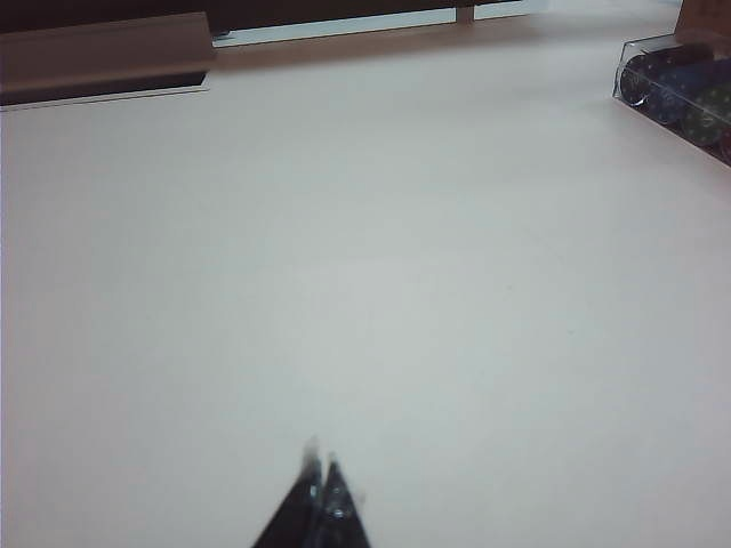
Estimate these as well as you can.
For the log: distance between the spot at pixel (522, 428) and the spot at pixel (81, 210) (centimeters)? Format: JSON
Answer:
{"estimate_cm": 34.8}
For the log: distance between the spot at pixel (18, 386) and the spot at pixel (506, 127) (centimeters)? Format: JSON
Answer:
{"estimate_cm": 38.8}
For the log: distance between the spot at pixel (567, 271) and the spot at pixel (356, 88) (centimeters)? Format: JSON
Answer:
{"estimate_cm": 33.8}
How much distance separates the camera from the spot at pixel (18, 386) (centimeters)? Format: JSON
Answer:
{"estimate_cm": 25.9}
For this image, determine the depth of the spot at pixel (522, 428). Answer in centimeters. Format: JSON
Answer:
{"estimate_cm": 21.9}
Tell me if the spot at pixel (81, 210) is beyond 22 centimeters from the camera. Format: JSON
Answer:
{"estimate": true}
